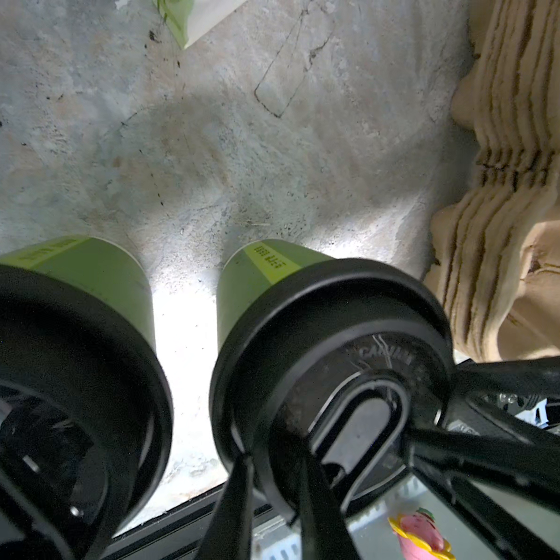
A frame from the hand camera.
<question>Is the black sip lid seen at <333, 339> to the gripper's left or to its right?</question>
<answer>Right.</answer>
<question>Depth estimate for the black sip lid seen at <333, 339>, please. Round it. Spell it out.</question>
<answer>Three inches.</answer>
